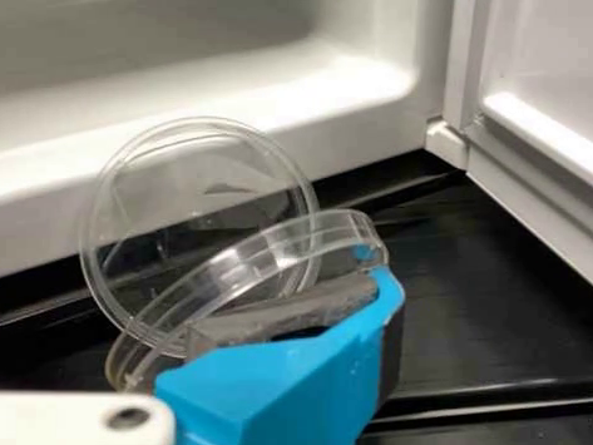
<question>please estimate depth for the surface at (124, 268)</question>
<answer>226 millimetres</answer>
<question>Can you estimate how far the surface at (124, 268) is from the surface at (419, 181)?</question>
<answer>140 millimetres</answer>
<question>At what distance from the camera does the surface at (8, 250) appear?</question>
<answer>214 millimetres</answer>
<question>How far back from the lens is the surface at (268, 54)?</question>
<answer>308 millimetres</answer>
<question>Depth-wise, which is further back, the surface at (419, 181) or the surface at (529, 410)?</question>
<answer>the surface at (419, 181)</answer>
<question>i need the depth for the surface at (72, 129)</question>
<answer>245 millimetres</answer>
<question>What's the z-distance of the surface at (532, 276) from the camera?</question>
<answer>239 millimetres</answer>
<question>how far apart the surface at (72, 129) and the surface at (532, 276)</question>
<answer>207 millimetres</answer>
